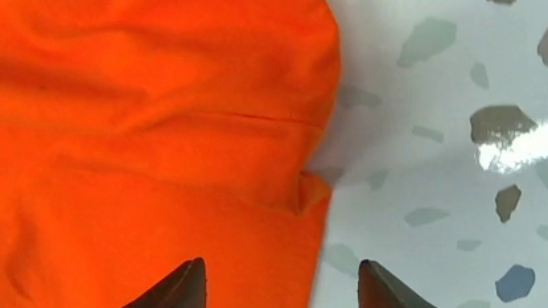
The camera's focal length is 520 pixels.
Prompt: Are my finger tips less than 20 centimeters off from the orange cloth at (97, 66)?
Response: yes

